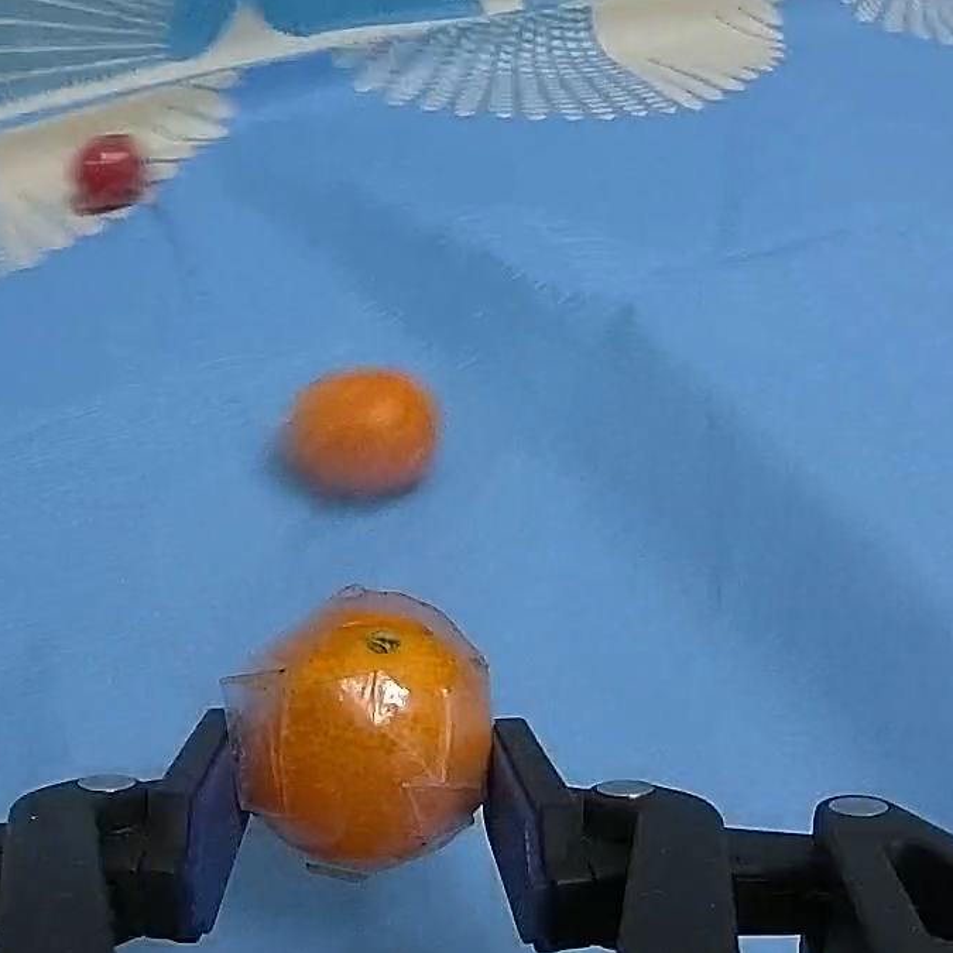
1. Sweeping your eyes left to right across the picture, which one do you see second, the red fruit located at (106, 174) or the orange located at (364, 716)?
the orange
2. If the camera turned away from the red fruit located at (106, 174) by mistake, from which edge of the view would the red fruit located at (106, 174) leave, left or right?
left
